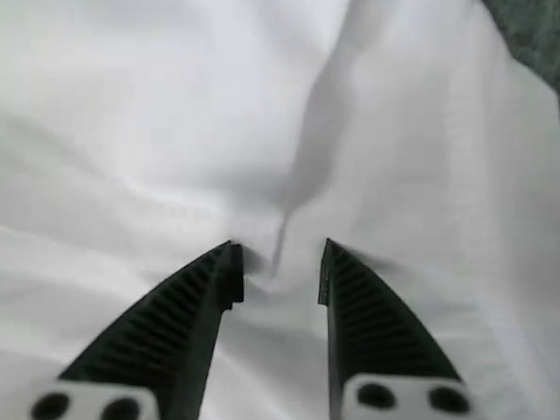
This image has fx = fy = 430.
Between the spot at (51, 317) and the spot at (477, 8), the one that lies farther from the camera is the spot at (51, 317).
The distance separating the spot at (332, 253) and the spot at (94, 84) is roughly 86 mm.
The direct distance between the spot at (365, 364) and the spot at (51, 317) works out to 119 mm.
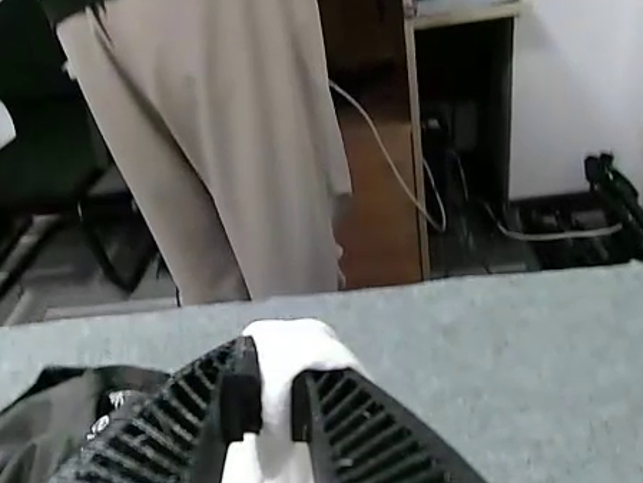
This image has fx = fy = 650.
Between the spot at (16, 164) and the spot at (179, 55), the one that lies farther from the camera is the spot at (16, 164).
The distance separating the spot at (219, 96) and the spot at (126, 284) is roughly 1295 mm.
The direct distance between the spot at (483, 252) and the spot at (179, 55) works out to 1272 mm.
